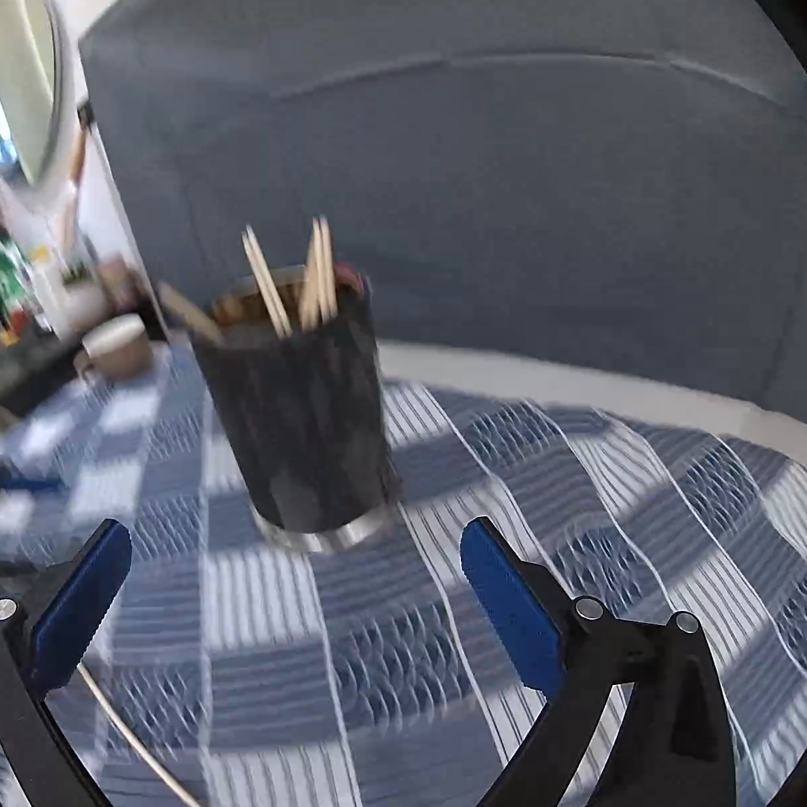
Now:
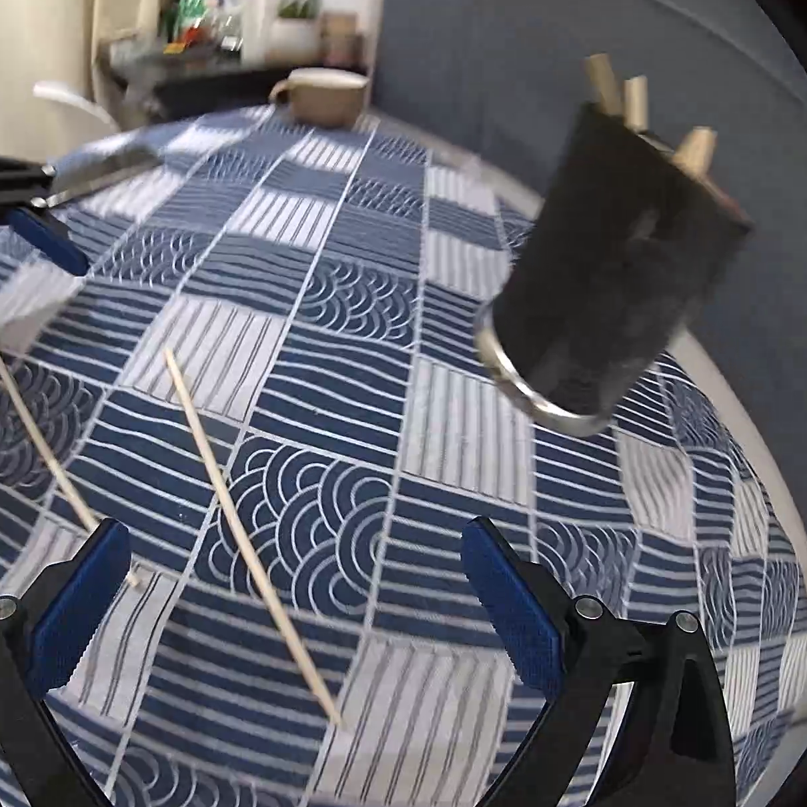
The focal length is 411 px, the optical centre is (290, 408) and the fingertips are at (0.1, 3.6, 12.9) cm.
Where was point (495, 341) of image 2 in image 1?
[257, 513]
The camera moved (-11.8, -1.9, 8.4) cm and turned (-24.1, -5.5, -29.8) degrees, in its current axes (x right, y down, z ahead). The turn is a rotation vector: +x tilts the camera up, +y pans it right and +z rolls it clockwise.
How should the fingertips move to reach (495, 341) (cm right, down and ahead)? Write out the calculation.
Same point in image 1: (257, 513)
Lens distortion: too large to triangulate
Depth ≈ 21.6 cm
Right of the camera ≈ 11.9 cm
Down from the camera ≈ -3.9 cm
Offset = (right, down, depth) − fingertips = (11.9, -3.9, 21.6) − (0.1, 3.6, 12.9) = (11.8, -7.5, 8.7) cm
Between the fingers? no
